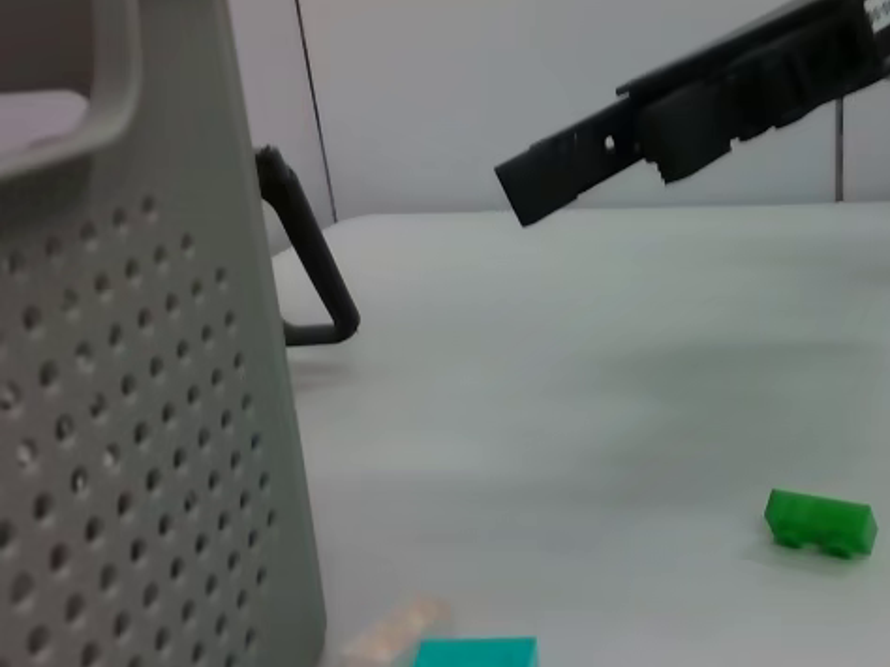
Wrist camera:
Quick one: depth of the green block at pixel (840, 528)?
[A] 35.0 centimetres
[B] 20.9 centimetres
[A]
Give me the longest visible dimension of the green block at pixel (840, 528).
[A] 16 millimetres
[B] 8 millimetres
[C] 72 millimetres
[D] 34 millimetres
[D]
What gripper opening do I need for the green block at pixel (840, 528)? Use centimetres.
1.5 centimetres
